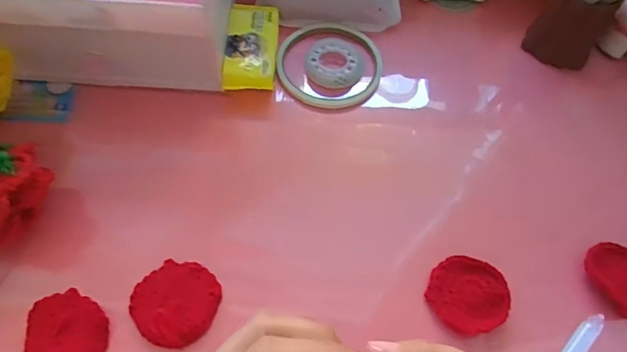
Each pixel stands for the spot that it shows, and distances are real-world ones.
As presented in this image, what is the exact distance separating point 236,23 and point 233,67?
5.2 cm

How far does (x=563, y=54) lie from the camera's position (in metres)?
0.395

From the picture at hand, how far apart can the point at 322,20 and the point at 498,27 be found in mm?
183

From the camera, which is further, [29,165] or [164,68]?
[164,68]

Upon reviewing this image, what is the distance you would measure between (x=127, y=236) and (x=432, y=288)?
0.613m

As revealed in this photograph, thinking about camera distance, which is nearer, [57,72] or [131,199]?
[57,72]

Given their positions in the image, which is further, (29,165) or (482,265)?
(482,265)

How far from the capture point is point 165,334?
270 mm

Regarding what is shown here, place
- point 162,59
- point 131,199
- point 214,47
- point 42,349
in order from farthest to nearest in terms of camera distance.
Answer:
point 131,199 > point 162,59 > point 214,47 > point 42,349

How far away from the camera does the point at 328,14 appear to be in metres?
0.397

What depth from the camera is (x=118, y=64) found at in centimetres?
37.4

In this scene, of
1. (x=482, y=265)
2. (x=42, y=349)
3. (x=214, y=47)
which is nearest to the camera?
(x=42, y=349)

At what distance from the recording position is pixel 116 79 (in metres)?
0.381

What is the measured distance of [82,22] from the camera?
1.029 ft

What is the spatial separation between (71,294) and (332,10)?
0.970 ft

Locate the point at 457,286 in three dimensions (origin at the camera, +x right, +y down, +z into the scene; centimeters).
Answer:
(9.4, 7.2, 29.6)

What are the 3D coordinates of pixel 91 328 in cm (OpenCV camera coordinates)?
(-13.1, 9.0, 26.6)

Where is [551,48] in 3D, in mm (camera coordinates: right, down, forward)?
(207, -111, 393)

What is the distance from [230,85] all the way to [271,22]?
0.071m

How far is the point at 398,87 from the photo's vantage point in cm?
74.2

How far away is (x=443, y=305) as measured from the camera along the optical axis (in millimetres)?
290

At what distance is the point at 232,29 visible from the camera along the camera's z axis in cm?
37.6

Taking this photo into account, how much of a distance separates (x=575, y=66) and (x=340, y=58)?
21.0 cm
